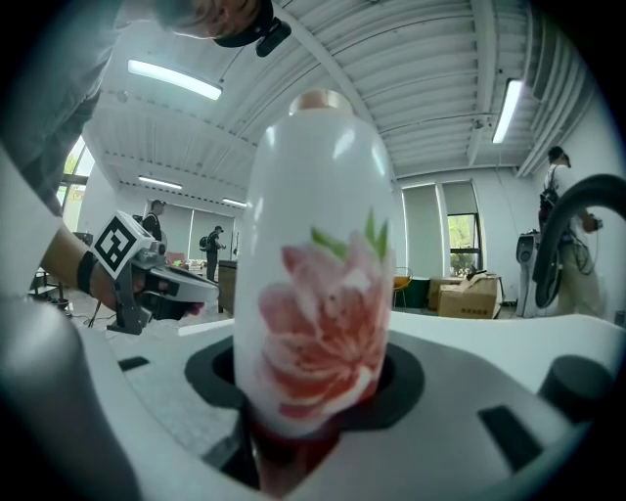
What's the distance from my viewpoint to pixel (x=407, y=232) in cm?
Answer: roughly 289 cm
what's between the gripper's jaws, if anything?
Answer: a white bottle with a flower on it
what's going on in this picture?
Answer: a white bottle with a pink flower design stands right in front of the camera in a bright room with a white ceiling, with a few people and some cardboard boxes in the background.
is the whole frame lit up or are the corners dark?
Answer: the corners are dark
